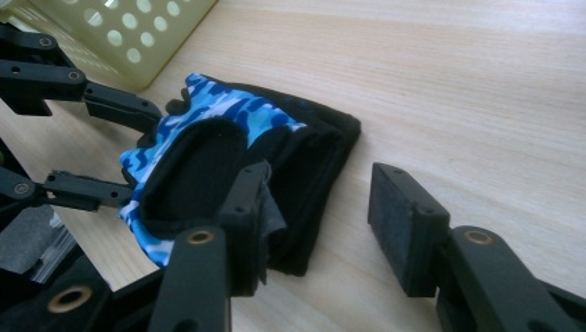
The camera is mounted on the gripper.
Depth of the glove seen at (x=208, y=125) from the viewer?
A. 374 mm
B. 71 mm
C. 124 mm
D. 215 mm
C
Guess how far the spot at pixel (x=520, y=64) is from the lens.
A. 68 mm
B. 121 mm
B
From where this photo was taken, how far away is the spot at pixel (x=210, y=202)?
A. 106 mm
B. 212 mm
A
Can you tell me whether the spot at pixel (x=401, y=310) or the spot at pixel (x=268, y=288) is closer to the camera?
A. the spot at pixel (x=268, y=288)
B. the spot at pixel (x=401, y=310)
B
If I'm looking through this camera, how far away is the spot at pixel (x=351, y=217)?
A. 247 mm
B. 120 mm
B
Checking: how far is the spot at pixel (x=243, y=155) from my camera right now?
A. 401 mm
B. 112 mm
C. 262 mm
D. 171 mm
B
